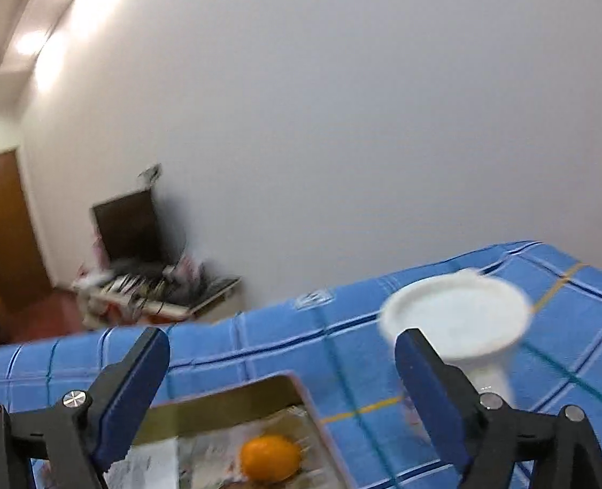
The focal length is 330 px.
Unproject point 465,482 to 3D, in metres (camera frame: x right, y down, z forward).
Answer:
(0.035, 0.050, 0.049)

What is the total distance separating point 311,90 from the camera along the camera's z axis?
3.691ft

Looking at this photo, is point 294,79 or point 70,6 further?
point 70,6

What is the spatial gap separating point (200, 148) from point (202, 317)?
0.79m

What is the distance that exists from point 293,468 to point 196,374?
13.3 centimetres

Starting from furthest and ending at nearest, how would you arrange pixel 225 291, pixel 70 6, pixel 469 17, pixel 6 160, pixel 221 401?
pixel 6 160, pixel 70 6, pixel 225 291, pixel 469 17, pixel 221 401

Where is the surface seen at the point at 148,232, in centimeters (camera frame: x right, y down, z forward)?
(-83.8, -6.4, 167.2)

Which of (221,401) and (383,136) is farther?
(383,136)

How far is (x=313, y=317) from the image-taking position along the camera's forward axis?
0.30m

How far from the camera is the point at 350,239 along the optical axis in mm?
1246

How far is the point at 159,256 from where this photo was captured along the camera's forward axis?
168.2 centimetres

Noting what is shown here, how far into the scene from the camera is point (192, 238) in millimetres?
1673

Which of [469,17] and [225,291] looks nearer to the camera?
[469,17]

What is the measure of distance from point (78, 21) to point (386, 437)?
3060mm

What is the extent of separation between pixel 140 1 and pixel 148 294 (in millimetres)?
1703

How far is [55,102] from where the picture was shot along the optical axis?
219.1cm

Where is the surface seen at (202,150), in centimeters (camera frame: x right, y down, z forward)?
(-46.2, -44.6, 147.0)

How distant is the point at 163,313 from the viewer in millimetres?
1351

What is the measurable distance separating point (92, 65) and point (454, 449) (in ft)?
8.64

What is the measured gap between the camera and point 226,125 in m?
1.36

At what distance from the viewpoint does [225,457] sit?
0.687ft

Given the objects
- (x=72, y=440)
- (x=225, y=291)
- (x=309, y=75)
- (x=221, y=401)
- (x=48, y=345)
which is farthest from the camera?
(x=225, y=291)

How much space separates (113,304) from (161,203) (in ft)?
2.34
